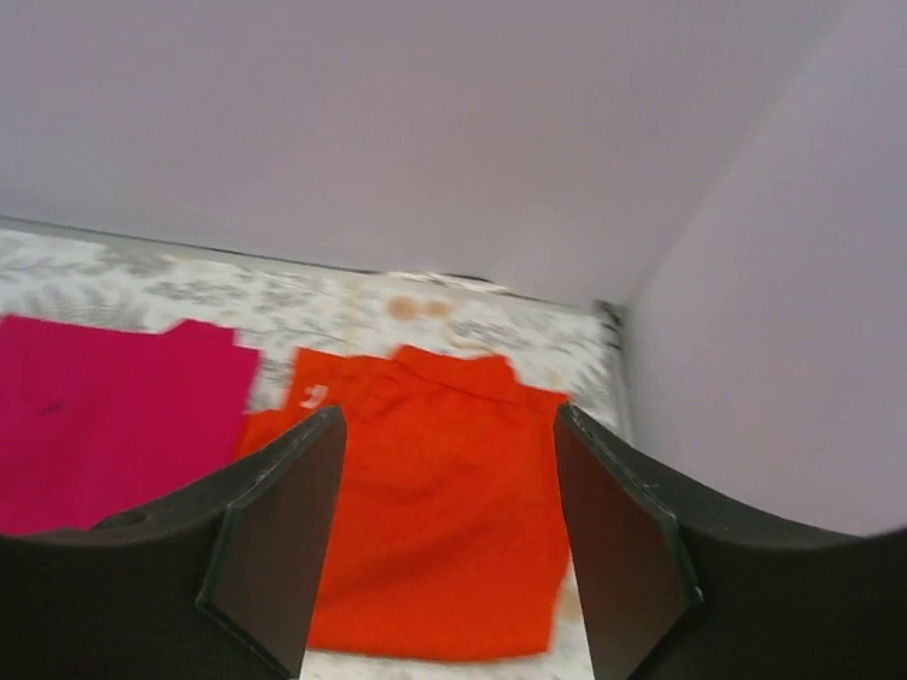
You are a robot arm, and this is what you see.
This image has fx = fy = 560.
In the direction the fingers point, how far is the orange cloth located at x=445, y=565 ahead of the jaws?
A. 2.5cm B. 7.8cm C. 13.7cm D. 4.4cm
B. 7.8cm
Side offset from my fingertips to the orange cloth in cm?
0.6cm left.
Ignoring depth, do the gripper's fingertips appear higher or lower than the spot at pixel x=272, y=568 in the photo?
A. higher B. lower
A. higher
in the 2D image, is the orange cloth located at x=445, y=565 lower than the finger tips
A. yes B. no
A. yes
